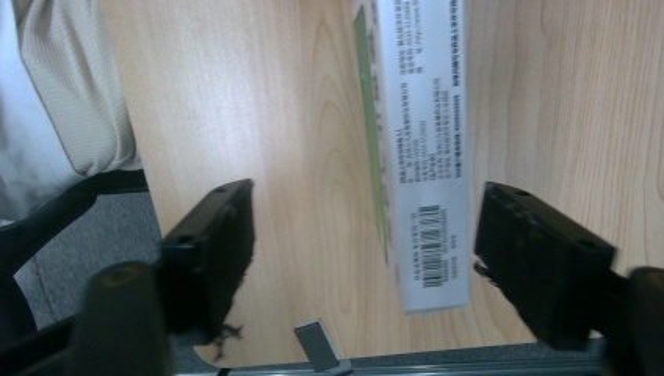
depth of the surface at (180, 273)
0.069 m

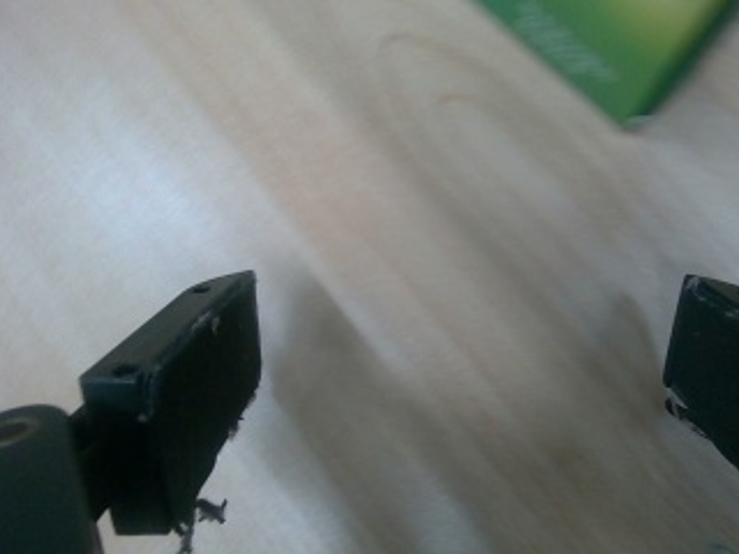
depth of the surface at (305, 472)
0.108 m

